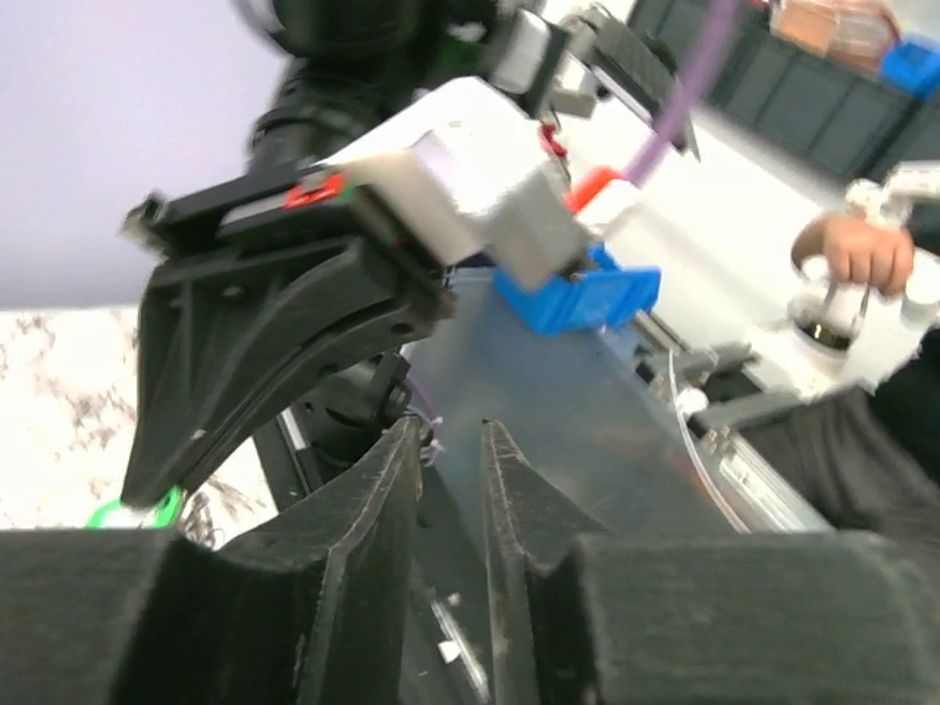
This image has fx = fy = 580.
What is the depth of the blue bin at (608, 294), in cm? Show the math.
Real span ≈ 24.6 cm
Edge pixels: (504, 298), (660, 280)
Span in pixels = √((660 − 504)² + (298 − 280)²) = 157 px
Distance from the camera = focal length × real span / span in pixels = 580 × 24.6 / 157 = 90.9 cm
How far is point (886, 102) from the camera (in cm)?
178.2
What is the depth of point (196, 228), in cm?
20.0
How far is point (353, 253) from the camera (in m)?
0.164
